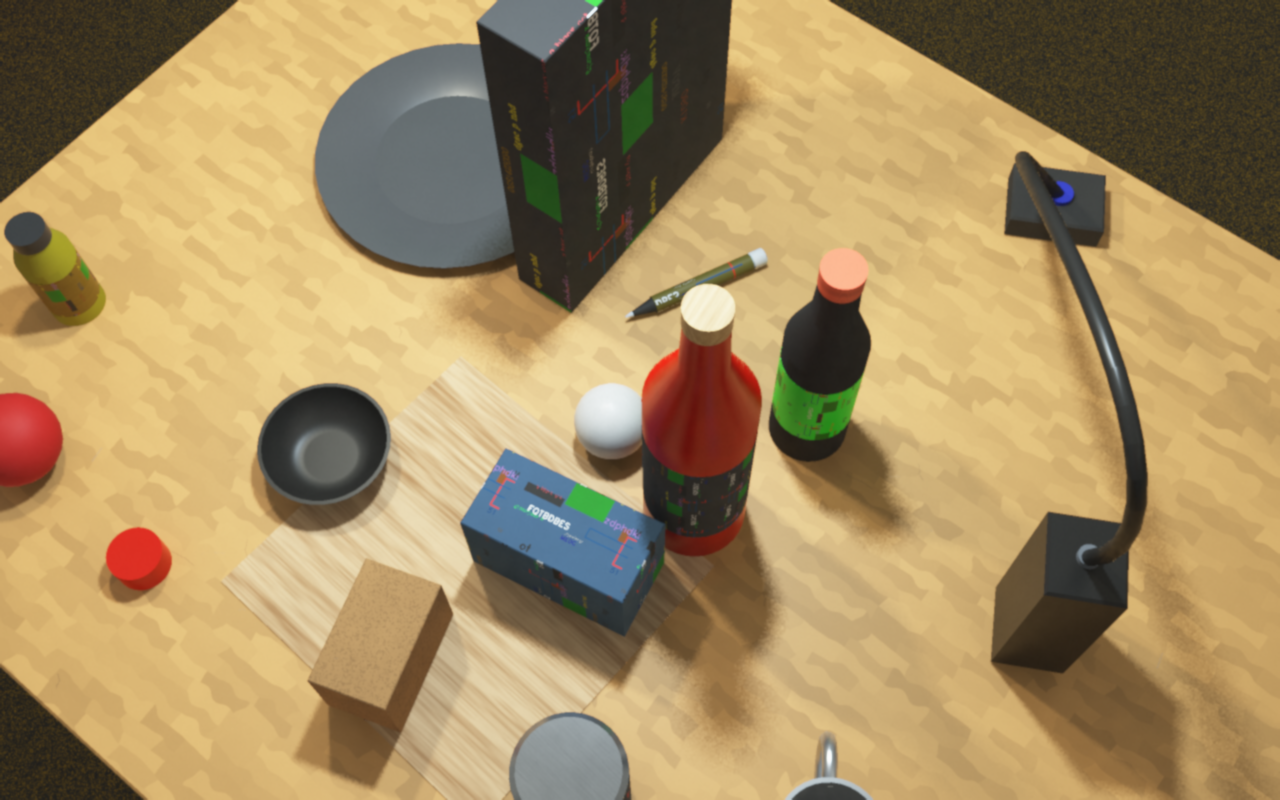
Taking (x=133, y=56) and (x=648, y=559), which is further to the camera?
(x=133, y=56)

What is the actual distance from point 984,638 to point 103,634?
2.078 feet

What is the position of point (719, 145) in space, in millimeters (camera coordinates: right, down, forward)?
(68, -217, 1193)

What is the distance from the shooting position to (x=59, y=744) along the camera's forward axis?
5.427 feet

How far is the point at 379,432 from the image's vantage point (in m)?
1.057

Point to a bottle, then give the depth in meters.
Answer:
(700, 430), 0.850 meters

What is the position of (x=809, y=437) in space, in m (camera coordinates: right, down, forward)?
(0.124, 0.027, 1.024)

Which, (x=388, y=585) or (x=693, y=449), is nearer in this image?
(x=693, y=449)

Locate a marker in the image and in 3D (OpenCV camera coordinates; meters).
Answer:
(706, 277), at (0.053, -0.098, 1.119)

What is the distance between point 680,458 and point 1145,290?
0.474 metres

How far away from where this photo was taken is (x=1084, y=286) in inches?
29.90

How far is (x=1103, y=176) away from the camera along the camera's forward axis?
1144 millimetres

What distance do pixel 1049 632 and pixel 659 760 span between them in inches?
10.90

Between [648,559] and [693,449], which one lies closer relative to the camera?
[693,449]

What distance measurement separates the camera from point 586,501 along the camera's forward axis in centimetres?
96.4

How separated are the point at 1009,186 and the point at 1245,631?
398mm

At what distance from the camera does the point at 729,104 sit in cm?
121.2

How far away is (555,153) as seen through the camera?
930 millimetres

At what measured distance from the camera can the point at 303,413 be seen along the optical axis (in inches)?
42.04
